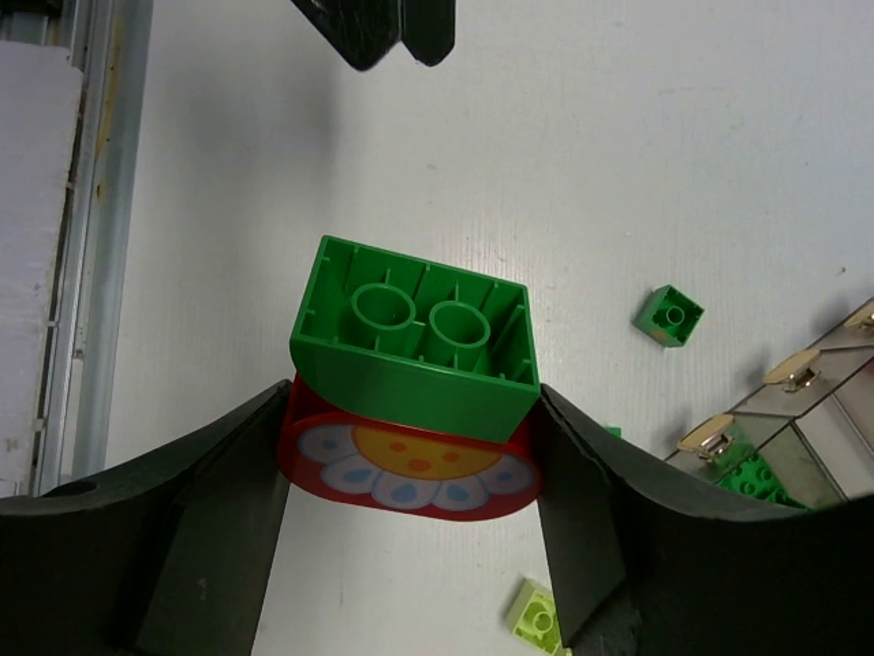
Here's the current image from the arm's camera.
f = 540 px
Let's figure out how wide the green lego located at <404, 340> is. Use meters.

0.046 meters

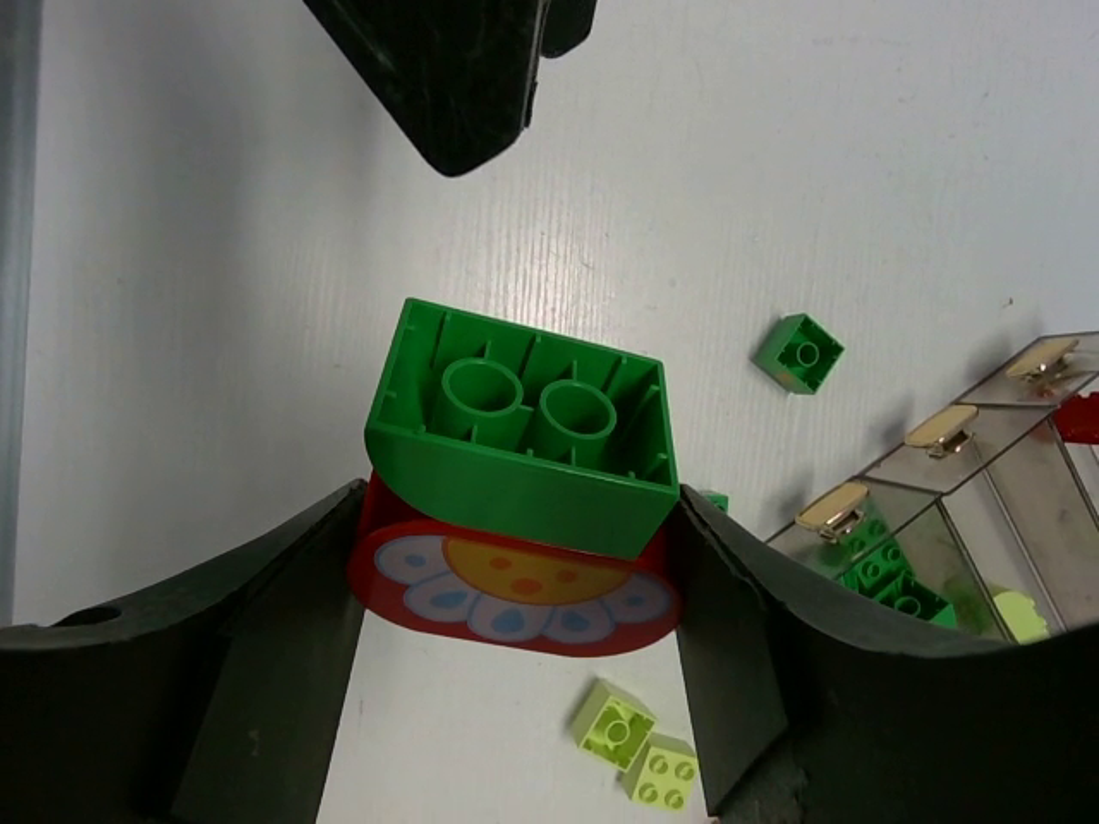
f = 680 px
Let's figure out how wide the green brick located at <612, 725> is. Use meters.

0.037 meters

